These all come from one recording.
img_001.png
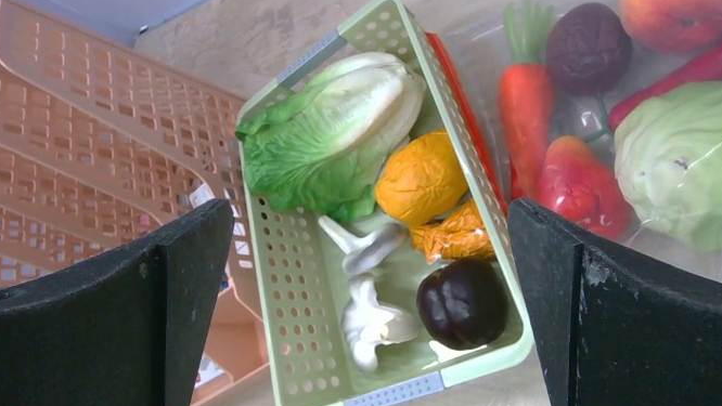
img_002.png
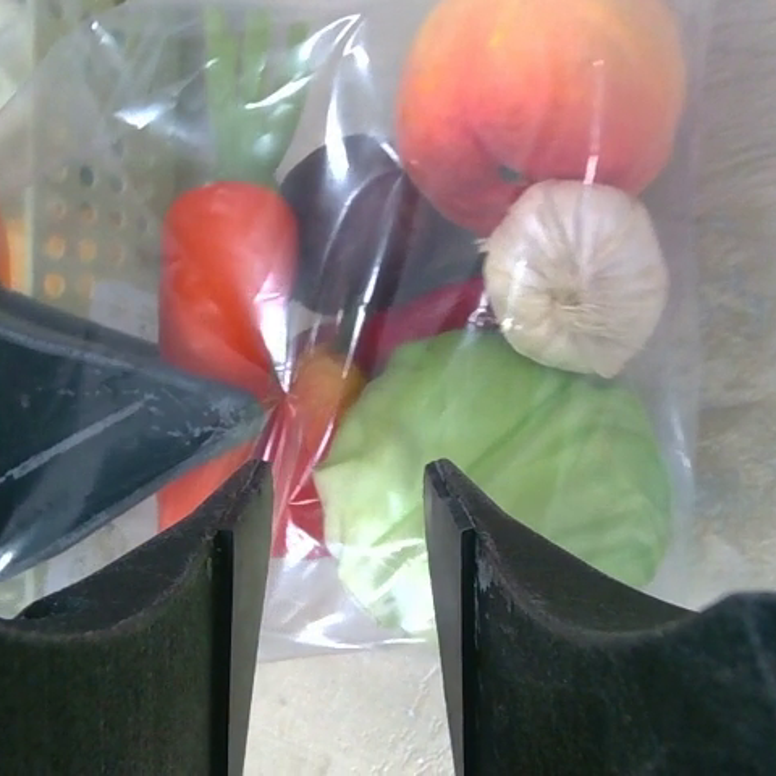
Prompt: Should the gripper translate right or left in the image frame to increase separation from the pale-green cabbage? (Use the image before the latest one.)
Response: left

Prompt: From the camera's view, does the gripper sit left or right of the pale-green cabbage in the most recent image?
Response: left

